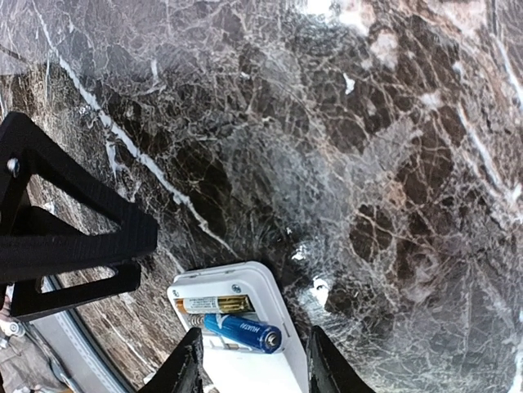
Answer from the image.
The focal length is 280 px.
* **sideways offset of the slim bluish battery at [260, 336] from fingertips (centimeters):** 0.2 to the right
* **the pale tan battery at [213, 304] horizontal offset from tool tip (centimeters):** 1.7 to the left
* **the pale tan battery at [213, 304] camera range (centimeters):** 10.9
